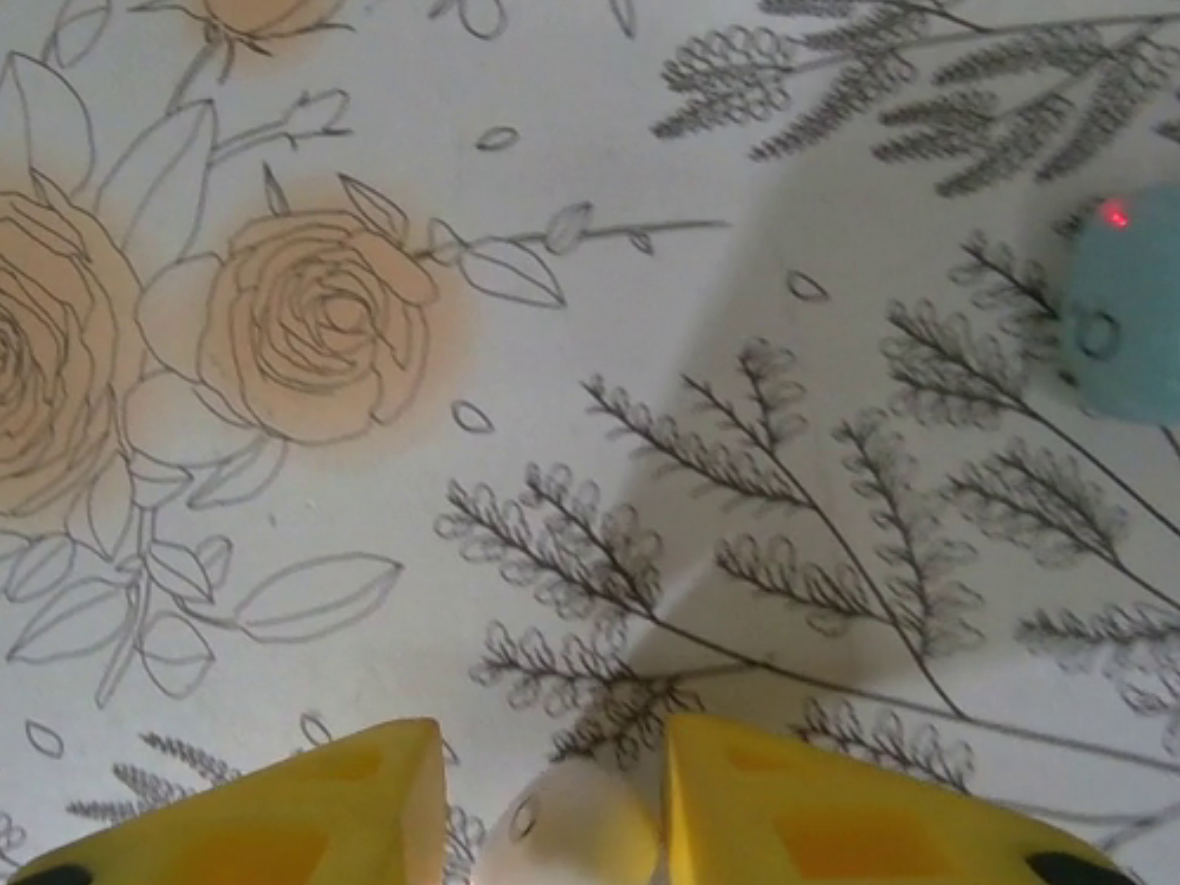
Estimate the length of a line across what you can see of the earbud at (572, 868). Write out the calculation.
Actual span ≈ 1.7 cm
Endpoints: (482, 854), (650, 881)
Span in the image = √((650 − 482)² + (881 − 854)²) = 170 px
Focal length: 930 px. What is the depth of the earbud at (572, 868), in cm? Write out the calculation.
Distance from the camera = focal length × actual span / span in the image = 930 × 1.7 / 170 = 9.3 cm
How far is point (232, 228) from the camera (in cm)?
10.4
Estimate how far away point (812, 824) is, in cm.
7.1
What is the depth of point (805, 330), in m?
0.10
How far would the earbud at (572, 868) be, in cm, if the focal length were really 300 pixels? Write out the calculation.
Distance from the camera = focal length × actual span / span in the image = 300 × 1.7 / 170 = 3.0 cm
